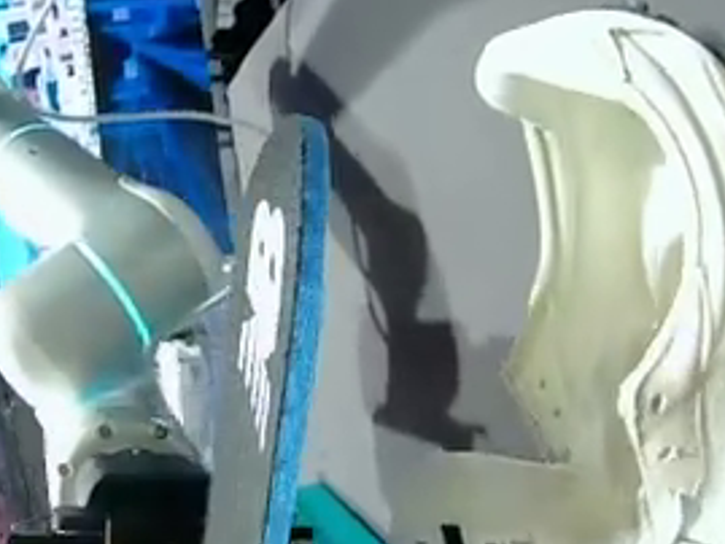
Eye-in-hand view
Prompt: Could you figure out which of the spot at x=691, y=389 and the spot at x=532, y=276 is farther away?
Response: The spot at x=532, y=276 is deeper.

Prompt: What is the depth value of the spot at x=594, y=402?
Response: 194 millimetres.

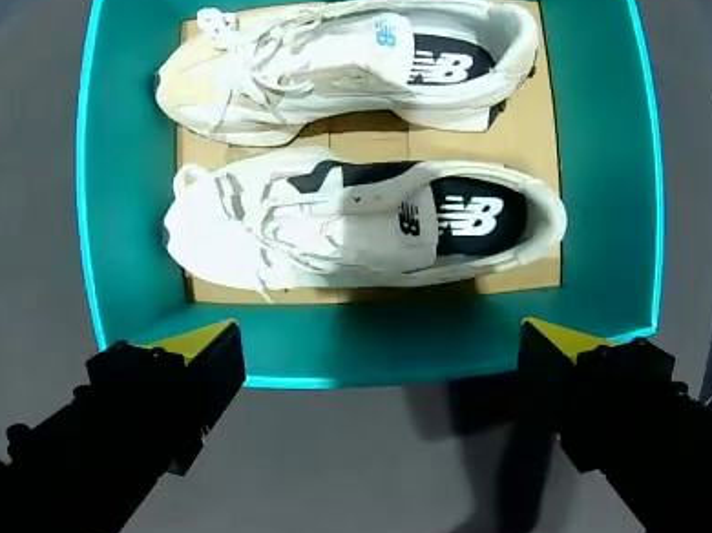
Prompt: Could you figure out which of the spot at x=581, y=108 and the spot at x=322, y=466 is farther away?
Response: The spot at x=322, y=466 is deeper.

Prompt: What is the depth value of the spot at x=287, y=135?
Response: 298 millimetres.

